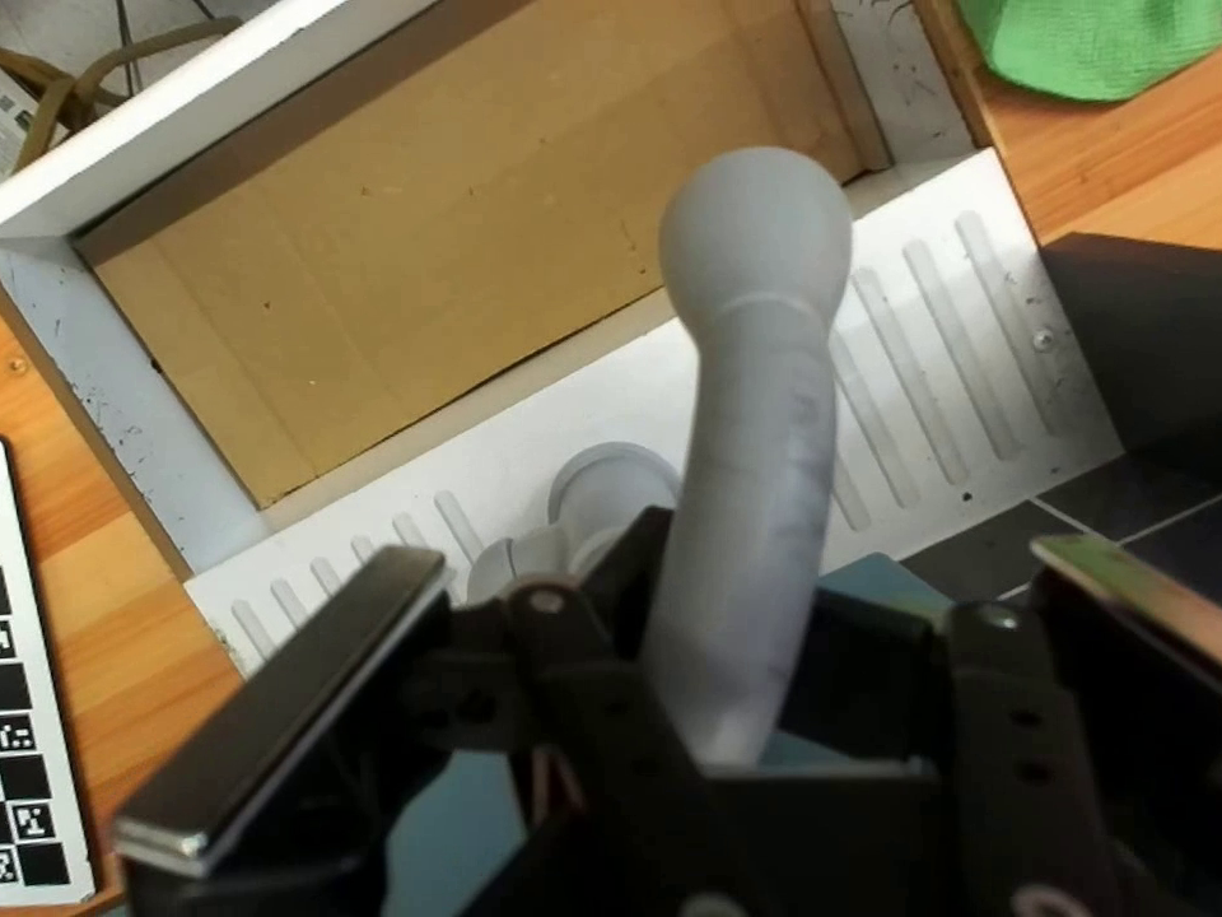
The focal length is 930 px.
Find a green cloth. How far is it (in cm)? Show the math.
Location: (1082, 49)
Edges: (982, 50), (1212, 50)
Span in pixels = 1212 - 982 = 230 px
True span ≈ 7.1 cm
Distance = focal length * true span / span in pixels = 930 * 7.1 / 230 = 28.7 cm
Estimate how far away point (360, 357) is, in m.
0.45
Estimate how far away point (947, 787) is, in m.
0.08
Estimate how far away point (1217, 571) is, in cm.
24.6
